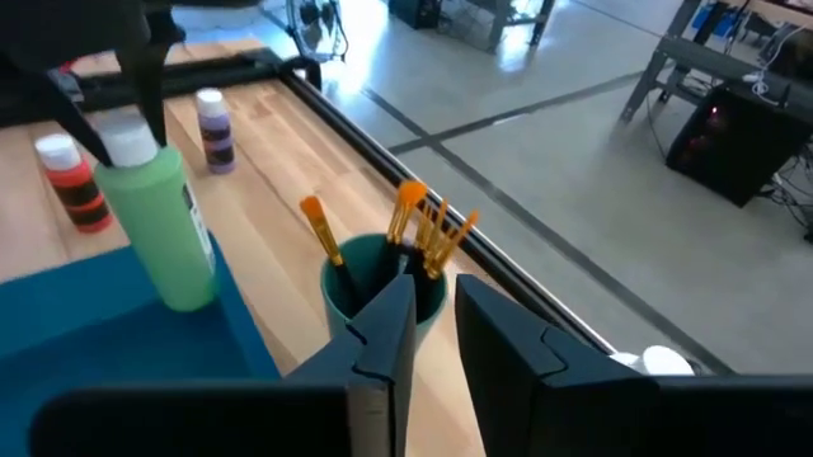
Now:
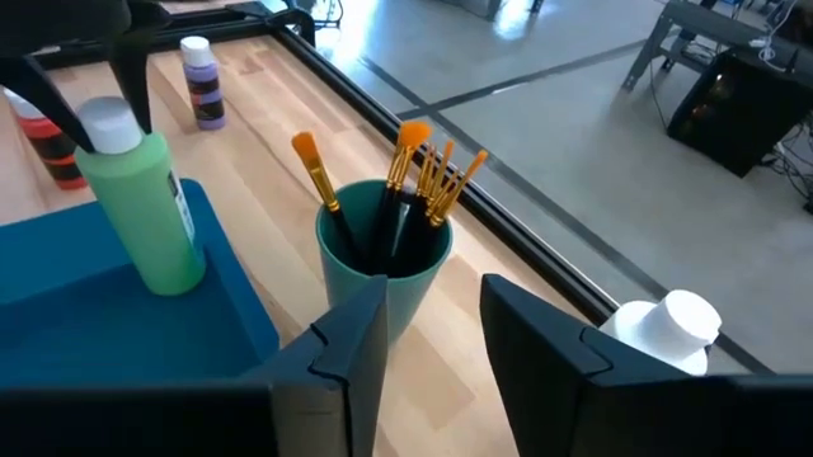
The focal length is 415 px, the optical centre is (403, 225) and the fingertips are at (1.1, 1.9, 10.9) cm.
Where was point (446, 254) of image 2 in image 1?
[441, 306]
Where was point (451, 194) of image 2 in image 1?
[449, 246]
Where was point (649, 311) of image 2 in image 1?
[633, 361]
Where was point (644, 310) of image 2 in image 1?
[629, 360]
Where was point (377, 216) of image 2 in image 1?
[378, 266]
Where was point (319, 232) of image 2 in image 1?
[323, 284]
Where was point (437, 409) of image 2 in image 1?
[434, 452]
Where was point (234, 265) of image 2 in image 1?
[239, 304]
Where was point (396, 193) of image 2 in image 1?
[396, 246]
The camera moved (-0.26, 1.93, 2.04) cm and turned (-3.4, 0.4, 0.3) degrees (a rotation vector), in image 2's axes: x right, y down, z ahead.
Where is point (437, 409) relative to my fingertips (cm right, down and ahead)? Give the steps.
Match in image 1: (434, 452)
Lens distortion: small, but the parallax is too slight for a reliable depth
Depth ≈ 30.9 cm
Right of the camera = (x - centre x) × depth / focal length = (437 - 403) × 30.9 / 415 = 2.5 cm
Down from the camera = (y - centre y) × depth / focal length = (409 - 225) × 30.9 / 415 = 13.7 cm
From the fingertips = (right, down, depth) - fingertips = (2.5, 13.7, 30.9) - (1.1, 1.9, 10.9) = (1.4, 11.8, 20.0) cm
Would the fingertips close on that exact spot? no
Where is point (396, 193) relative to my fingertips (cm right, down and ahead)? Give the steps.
Match in image 1: (396, 246)
Lens distortion: small
Corrected for the turn = (396, 246) rotated by (3.4, -0.4, -0.3) degrees = (393, 221)
Disparity in y = 221 - 193 = 28 px
Pixels from centre = 221 - 225 = -4 px
Depth = (focal length × move down - pixels from centre × move ahead) / disparity = (415 × 1.93 - (-4) × 2.04) / 28 = (800.95 - (-8.16)) / 28 = 809.11 / 28 = 28.9 cm
Right of the camera = (x - centre x) × depth / focal length = (396 - 403) × 28.9 / 415 = -0.5 cm
Down from the camera = (y - centre y) × depth / focal length = (193 - 225) × 28.9 / 415 = -2.2 cm
From the fingertips = (right, down, depth) - fingertips = (-0.5, -2.2, 28.9) - (1.1, 1.9, 10.9) = (-1.6, -4.1, 18.0) cm
Would the fingertips close on that exact spot? no
